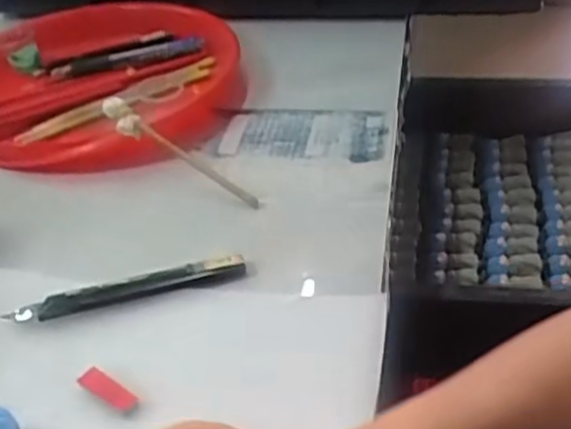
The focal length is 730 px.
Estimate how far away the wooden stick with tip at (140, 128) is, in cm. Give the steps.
Opposite edges: (119, 119), (257, 198)
Actual span ≈ 11.6 cm
Apparent span = sqrt((257 - 119)^2 + (198 - 119)^2) = 159 px
Distance from the camera = focal length * actual span / apparent span = 730 * 11.6 / 159 = 53.3 cm
